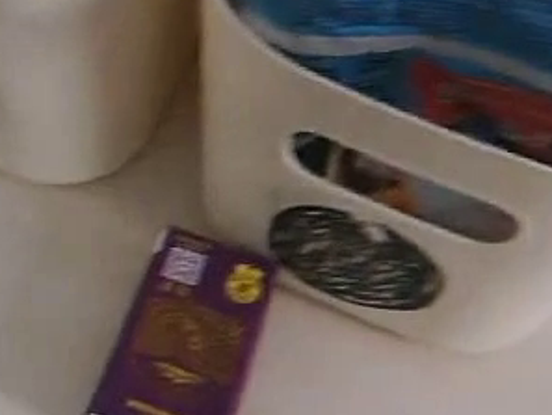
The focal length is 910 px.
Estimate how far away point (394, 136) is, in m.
0.269
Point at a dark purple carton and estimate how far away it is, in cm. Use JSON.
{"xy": [175, 376], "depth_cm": 33.7}
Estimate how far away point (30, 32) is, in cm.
30.5
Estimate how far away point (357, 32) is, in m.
0.313
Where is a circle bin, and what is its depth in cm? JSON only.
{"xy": [23, 45], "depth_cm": 31.2}
